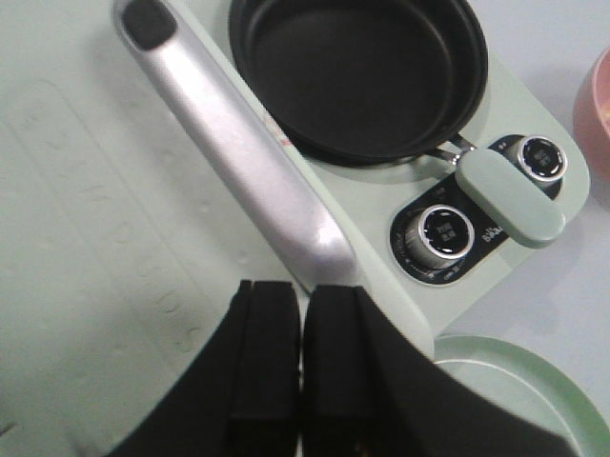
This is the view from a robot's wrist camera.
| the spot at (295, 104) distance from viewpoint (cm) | 29.5 |
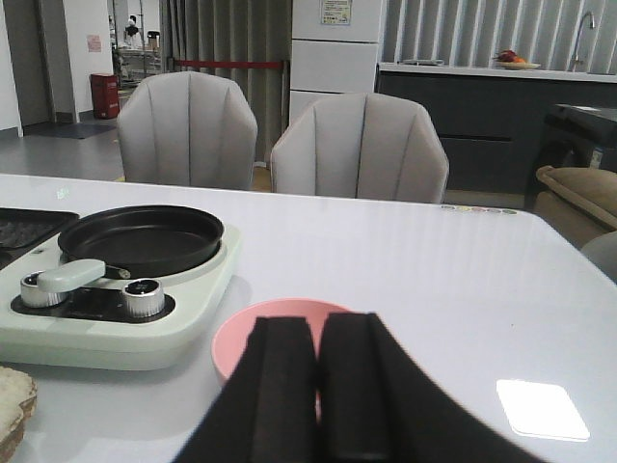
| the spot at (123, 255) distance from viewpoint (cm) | 49.2 |
